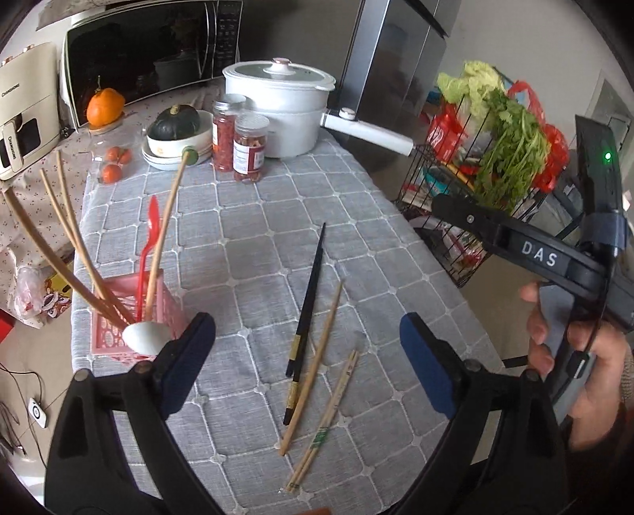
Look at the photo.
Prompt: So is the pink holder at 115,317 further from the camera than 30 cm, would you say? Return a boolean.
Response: False

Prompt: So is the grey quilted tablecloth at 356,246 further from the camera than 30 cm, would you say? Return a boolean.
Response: True

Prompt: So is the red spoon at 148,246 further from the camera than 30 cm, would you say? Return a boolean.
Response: False

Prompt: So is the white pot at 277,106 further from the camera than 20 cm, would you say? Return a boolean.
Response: True

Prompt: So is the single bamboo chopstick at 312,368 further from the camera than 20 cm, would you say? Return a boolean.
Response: True

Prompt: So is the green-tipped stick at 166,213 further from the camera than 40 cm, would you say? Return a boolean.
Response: False

